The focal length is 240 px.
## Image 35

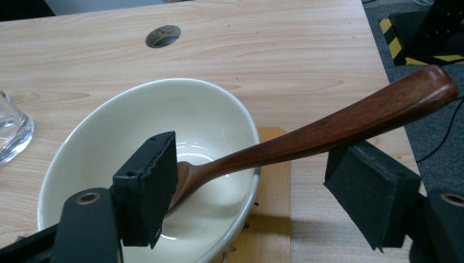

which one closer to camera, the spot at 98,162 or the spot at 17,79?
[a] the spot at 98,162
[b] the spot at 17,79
a
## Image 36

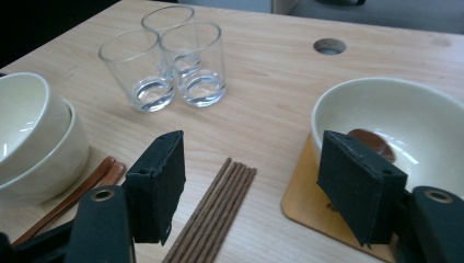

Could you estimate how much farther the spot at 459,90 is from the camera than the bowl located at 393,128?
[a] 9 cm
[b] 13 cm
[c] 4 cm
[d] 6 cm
d
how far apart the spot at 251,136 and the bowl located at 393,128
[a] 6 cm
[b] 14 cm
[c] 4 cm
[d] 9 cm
b
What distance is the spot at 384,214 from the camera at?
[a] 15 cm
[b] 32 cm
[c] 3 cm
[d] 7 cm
d
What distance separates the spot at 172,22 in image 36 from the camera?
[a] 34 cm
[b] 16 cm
a
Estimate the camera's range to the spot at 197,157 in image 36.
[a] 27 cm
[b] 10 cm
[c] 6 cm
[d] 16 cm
a
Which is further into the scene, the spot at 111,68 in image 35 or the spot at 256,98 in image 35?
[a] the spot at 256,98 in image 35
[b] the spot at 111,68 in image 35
b
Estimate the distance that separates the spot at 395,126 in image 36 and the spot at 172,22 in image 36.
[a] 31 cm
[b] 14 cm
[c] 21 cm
a
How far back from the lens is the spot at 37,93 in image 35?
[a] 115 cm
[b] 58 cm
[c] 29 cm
c
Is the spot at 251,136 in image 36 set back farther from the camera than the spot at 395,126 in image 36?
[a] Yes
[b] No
a
